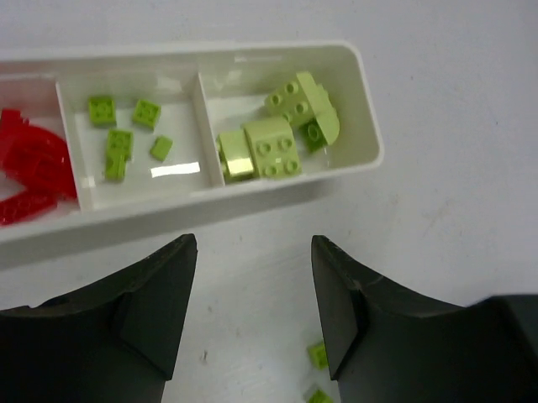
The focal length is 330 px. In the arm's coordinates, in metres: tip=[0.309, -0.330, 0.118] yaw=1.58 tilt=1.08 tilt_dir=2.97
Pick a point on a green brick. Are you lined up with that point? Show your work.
Green brick: pixel (102, 108)
Spot straight below the gripper: (217, 250)
Offset right in the picture: about -0.084 m
Offset up in the picture: about 0.095 m
Picture right, in the arm's axes = (cos(yaw), sin(yaw)) = (cos(1.58), sin(1.58)) = (-0.009, 1.000)
Picture up, in the arm's axes = (-sin(yaw), cos(yaw)) = (-1.000, -0.009)
Move = offset right * picture right + offset up * picture up = -0.084 * (-0.009, 1.000) + 0.095 * (-1.000, -0.009) = (-0.094, -0.085) m
Target = tip + move = (0.309, -0.330) + (-0.094, -0.085) = (0.215, -0.415) m
Distance to move = sqrt((-0.094)^2 + (-0.085)^2) = 0.127 m
Lined up (within 0.02 m)? 0.127 >= 0.02, so no
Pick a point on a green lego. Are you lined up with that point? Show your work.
Green lego: pixel (146, 113)
Spot straight below the gripper: (217, 250)
Offset right in the picture: about -0.056 m
Offset up in the picture: about 0.096 m
Picture right, in the arm's axes = (cos(yaw), sin(yaw)) = (cos(1.58), sin(1.58)) = (-0.009, 1.000)
Picture up, in the arm's axes = (-sin(yaw), cos(yaw)) = (-1.000, -0.009)
Move = offset right * picture right + offset up * picture up = -0.056 * (-0.009, 1.000) + 0.096 * (-1.000, -0.009) = (-0.095, -0.057) m
Target = tip + move = (0.309, -0.330) + (-0.095, -0.057) = (0.214, -0.387) m
Distance to move = sqrt((-0.095)^2 + (-0.057)^2) = 0.111 m
Lined up (within 0.02 m)? 0.111 >= 0.02, so no
